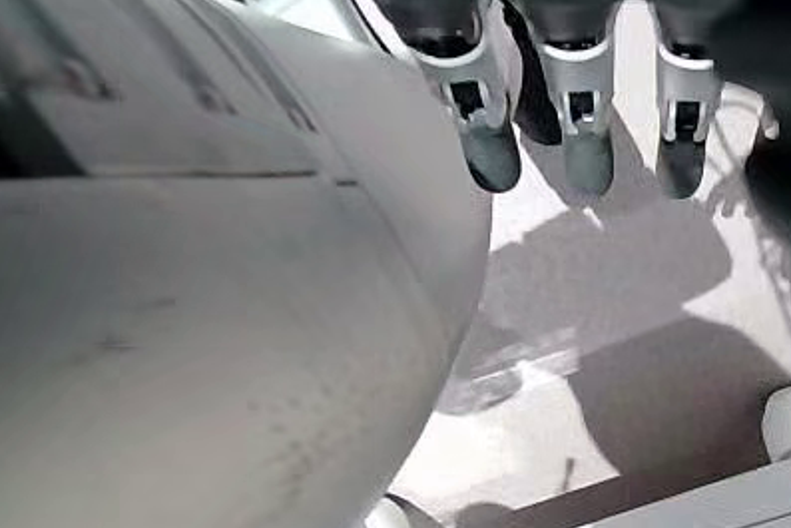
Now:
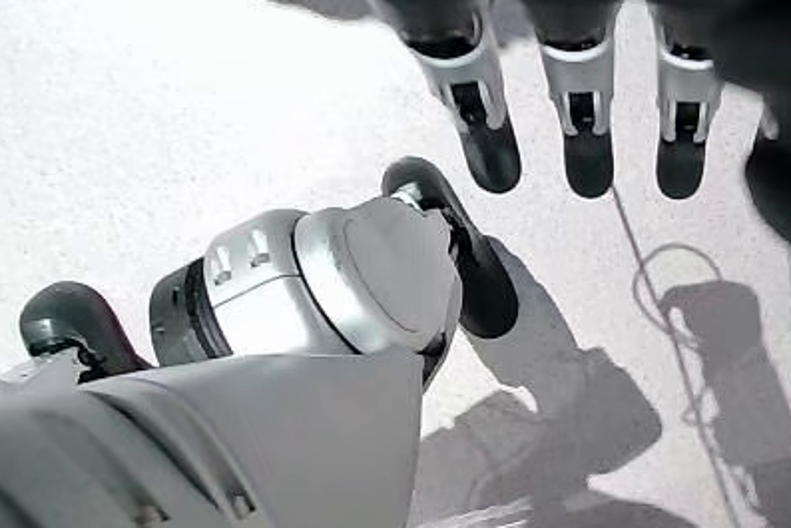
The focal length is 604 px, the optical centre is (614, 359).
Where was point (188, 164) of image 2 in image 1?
out of view
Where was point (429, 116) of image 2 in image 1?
out of view
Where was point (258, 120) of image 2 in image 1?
out of view
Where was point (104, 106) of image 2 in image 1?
out of view
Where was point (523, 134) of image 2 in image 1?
out of view
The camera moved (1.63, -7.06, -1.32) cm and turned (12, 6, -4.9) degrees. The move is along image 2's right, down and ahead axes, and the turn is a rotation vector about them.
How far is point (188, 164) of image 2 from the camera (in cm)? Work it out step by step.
In image 1: out of view, so can't triangulate
Estimated depth ~ 57.5 cm
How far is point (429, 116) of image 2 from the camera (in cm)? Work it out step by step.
In image 1: out of view, so can't triangulate
Estimated depth ~ 59.8 cm
